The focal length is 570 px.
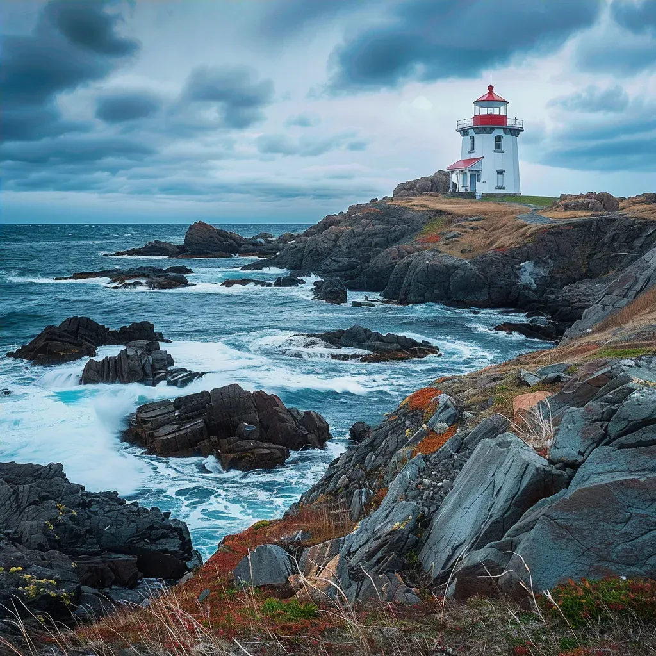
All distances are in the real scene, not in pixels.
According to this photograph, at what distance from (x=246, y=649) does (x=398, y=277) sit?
5337 cm

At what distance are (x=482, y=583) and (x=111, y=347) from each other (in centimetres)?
3427

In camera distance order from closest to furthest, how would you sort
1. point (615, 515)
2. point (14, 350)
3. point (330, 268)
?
1. point (615, 515)
2. point (14, 350)
3. point (330, 268)

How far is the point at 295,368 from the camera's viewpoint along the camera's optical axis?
3300cm

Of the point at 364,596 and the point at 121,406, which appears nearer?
the point at 364,596

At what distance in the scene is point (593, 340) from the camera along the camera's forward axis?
18.6 metres

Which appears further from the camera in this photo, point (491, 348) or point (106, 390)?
point (491, 348)

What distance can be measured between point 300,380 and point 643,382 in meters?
23.4

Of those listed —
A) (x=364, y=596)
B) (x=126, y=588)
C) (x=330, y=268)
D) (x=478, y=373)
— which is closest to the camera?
(x=364, y=596)

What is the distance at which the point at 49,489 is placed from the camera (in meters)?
15.6

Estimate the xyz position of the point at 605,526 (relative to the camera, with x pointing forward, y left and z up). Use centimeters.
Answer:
(578, -279, -199)

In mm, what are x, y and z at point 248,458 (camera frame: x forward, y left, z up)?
(20688, 2871, -4693)

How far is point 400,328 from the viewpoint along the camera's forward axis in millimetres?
43688

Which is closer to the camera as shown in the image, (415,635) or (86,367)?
(415,635)

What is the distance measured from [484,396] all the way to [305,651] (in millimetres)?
8920

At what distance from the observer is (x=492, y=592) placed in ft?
19.3

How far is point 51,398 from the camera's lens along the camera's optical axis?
2698cm

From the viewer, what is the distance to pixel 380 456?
1378 centimetres

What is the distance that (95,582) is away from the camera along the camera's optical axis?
497 inches

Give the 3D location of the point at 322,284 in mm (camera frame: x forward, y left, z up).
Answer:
(60969, 578, 4655)

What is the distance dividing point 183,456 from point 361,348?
54.6 ft

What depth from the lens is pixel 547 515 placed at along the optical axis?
6.10 meters

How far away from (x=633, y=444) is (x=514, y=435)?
174cm
